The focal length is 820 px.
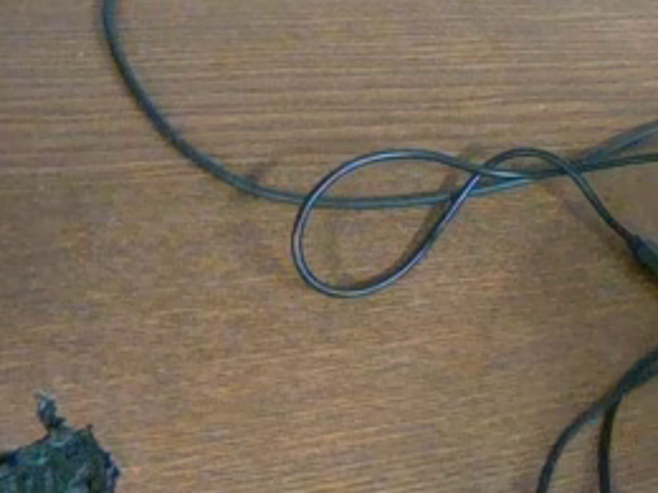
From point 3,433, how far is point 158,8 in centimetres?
17.3

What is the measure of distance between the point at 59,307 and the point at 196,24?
127 mm

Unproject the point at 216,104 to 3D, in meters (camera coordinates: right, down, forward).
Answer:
(-0.042, -0.056, 0.335)

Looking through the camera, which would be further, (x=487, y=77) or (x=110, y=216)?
(x=487, y=77)

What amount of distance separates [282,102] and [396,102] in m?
0.04

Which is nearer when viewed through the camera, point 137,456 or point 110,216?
point 137,456

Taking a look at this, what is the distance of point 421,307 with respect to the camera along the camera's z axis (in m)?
0.29

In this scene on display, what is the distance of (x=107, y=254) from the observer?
1.011ft

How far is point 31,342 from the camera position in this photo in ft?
0.97

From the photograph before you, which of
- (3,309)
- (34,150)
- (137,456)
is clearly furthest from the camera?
(34,150)

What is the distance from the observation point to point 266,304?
0.30m

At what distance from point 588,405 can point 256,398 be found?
111 mm

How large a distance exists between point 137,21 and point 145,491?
0.609 ft

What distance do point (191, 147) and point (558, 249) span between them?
14.3 centimetres

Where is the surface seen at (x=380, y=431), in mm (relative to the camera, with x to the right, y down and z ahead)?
(18, 60, 277)

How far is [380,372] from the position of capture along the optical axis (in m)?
0.28

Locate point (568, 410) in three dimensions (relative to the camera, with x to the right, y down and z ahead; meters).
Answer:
(0.082, 0.057, 0.277)

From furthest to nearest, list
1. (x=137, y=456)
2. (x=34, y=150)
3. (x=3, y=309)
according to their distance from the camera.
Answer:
1. (x=34, y=150)
2. (x=3, y=309)
3. (x=137, y=456)

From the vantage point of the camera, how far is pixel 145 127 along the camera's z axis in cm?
33.0

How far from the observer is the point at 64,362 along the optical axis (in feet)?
0.96

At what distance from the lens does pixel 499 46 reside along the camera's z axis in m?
0.35

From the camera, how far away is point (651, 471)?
26.7 centimetres
